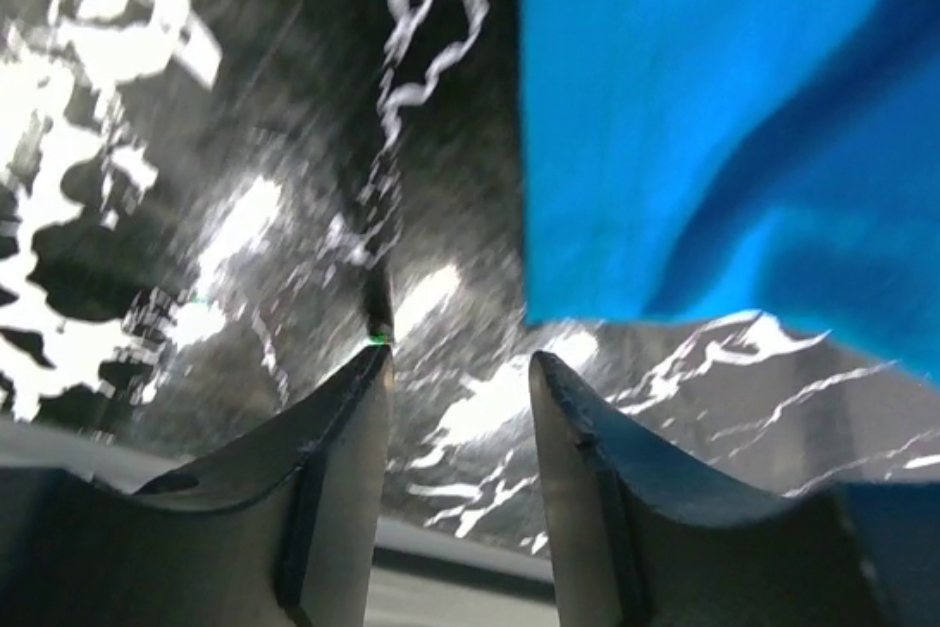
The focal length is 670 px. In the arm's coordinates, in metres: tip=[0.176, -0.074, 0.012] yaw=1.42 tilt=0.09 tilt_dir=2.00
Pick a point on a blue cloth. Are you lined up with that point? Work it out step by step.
Blue cloth: at (770, 47)
Going straight down, the gripper lands at: (458, 345)
Offset right in the image ≈ 0.046 m
Offset up in the image ≈ 0.074 m
Image right, in the arm's axes = (cos(yaw), sin(yaw)) = (cos(1.42), sin(1.42)) = (0.150, 0.989)
Image up, in the arm's axes = (-sin(yaw), cos(yaw)) = (-0.989, 0.150)
Move = offset right × image right + offset up × image up = 0.046 × (0.150, 0.989) + 0.074 × (-0.989, 0.150) = (-0.066, 0.057) m
New position = tip + move = (0.176, -0.074) + (-0.066, 0.057) = (0.110, -0.017) m
Distance to move = √((-0.066)² + 0.057²) = 0.087 m
Lined up (within 0.02 m)? 0.087 ≥ 0.02, so no
